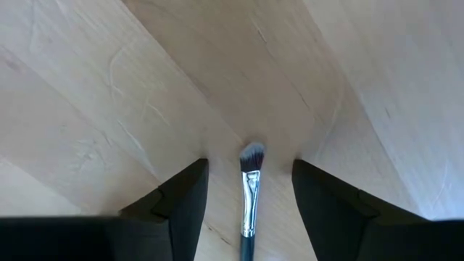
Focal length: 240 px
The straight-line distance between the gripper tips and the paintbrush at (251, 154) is 0.7 cm.
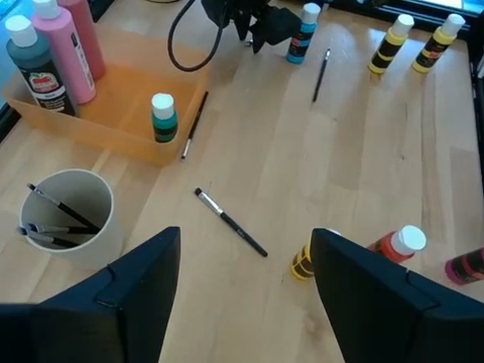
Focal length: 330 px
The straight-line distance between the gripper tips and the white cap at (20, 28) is 39.3 cm.
